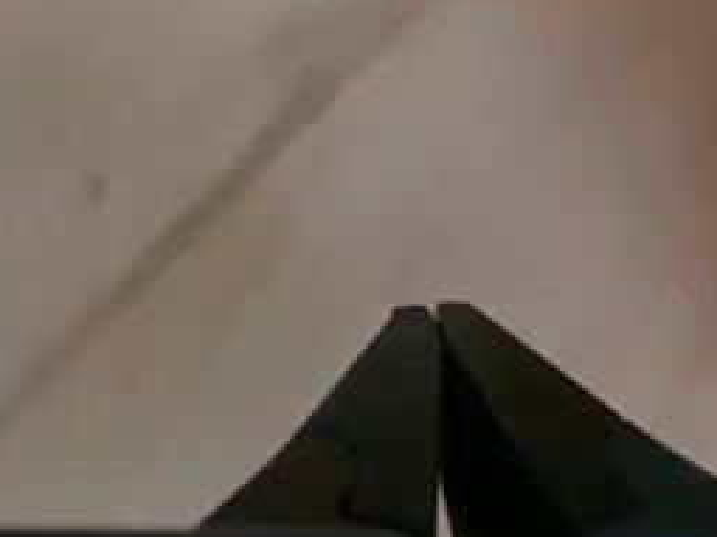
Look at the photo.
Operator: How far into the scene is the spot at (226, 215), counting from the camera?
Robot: About 13.4 cm.
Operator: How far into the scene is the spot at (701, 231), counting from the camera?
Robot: About 15.4 cm.
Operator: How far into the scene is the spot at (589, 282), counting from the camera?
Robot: About 15.1 cm.
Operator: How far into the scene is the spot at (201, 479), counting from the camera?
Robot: About 14.0 cm.
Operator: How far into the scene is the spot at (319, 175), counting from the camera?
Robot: About 13.7 cm.
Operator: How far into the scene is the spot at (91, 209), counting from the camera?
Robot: About 12.9 cm.
